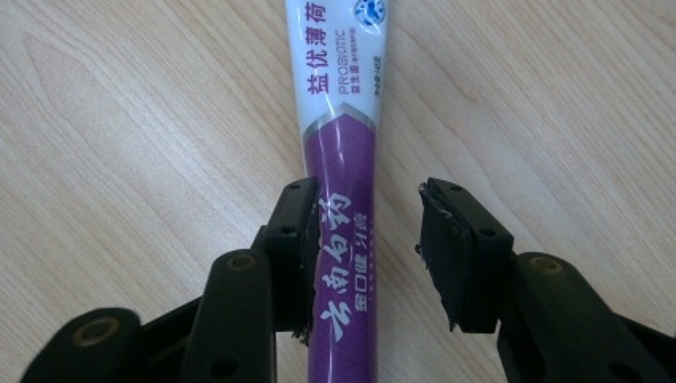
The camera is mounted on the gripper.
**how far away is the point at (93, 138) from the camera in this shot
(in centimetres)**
15.0

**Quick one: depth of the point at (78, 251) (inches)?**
6.0

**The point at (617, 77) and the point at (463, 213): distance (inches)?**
5.3

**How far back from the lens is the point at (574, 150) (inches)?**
6.2

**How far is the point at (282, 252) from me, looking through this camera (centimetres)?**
7.4

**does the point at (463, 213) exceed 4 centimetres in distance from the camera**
yes

